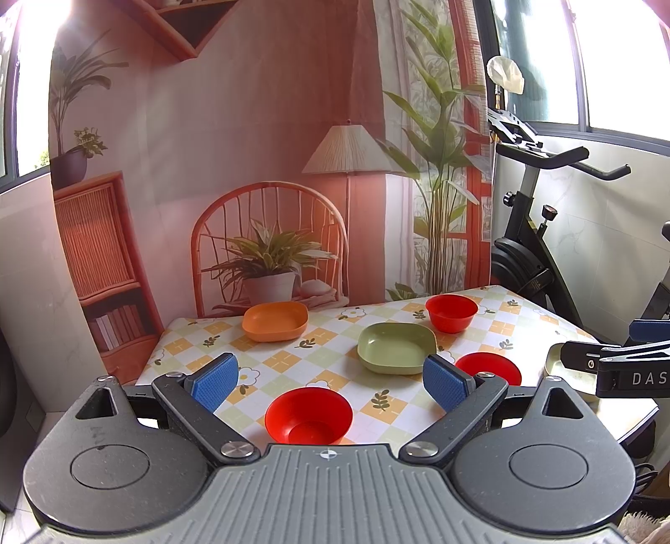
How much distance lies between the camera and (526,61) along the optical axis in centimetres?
105.6

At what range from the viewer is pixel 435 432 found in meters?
0.065

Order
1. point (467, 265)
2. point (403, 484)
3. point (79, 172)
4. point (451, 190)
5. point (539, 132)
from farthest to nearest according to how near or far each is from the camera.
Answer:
point (539, 132) → point (467, 265) → point (451, 190) → point (79, 172) → point (403, 484)

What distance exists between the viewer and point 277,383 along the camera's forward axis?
0.529 m

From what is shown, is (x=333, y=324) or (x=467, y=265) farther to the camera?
(x=467, y=265)

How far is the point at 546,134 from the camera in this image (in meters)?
1.020

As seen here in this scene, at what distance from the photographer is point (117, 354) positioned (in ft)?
2.388

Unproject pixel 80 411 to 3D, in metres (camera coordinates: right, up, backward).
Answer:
(-0.072, -0.038, -0.064)

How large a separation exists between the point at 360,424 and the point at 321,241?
516mm

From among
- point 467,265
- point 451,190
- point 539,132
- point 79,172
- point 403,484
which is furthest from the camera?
point 539,132

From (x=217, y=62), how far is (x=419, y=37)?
1.847ft

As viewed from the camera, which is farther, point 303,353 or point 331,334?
point 331,334

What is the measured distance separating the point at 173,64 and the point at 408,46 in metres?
0.619

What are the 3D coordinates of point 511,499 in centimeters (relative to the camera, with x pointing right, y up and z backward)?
(3.3, -4.0, -3.9)

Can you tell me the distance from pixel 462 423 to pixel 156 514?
2.76 inches

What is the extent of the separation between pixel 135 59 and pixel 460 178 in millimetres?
960

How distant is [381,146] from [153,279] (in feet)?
2.260

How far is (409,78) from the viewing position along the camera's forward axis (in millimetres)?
711

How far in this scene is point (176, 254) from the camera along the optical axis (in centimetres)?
71.9

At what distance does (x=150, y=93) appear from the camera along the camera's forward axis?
1.760 feet

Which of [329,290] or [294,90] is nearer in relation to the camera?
[294,90]

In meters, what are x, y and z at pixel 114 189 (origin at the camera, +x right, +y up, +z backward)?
(-0.507, 0.219, -0.590)

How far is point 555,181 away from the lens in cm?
98.0
